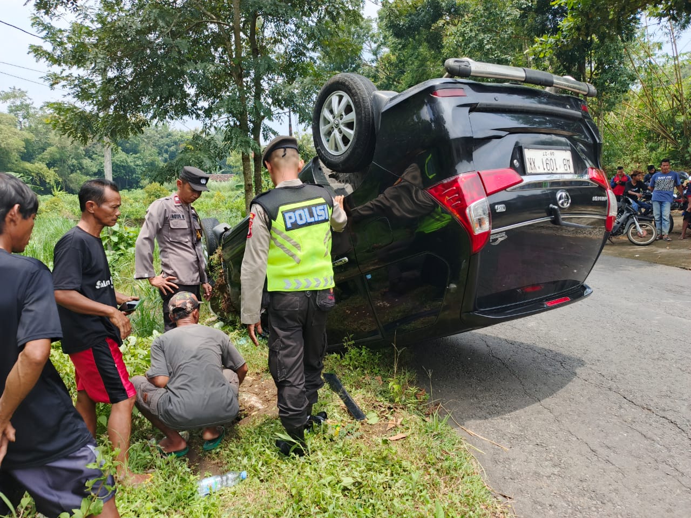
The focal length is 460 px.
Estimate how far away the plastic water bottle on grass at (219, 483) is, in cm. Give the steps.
Edge pixels: (197, 489), (247, 473)
True size ≈ 27.9 cm
Apparent size = √((247 − 197)² + (489 − 473)²) = 52 px
Depth = focal length × true size / apparent size = 460 × 27.9 / 52 = 246.8 cm
